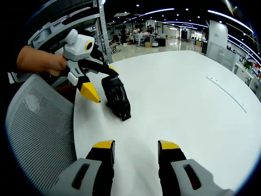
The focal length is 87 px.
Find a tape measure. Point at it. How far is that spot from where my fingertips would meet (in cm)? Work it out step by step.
Where the fingertips would meet: at (136, 140), depth ≈ 12.5 cm
Tape measure: at (116, 96), depth ≈ 18.6 cm
Ahead = object depth - fingertip depth = 18.6 - 12.5 = 6.1 cm
Right of the fingertips ≈ -4.3 cm
Down from the fingertips ≈ -7.2 cm
Straight-line distance = √(ahead² + right² + down²) = √(6.1² + (-4.3)² + (-7.2)²) = 10.4 cm
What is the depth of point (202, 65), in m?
0.424
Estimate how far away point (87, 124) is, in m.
0.204
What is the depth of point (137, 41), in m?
4.253
